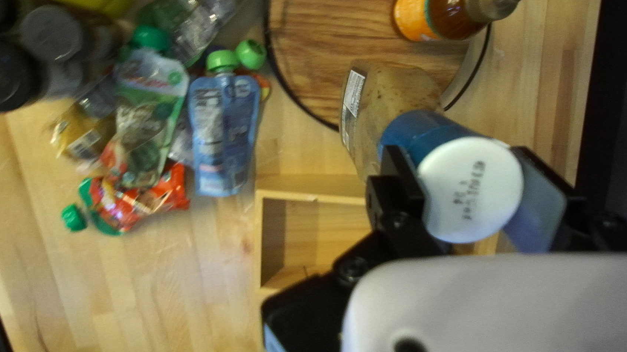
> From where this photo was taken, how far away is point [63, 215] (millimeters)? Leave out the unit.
415
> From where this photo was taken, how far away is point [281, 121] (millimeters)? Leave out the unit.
454
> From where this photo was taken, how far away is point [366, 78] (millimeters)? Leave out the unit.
247
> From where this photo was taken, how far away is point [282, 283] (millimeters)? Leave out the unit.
469
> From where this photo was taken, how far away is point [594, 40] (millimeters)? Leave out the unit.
495
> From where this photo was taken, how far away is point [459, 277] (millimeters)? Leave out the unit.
88
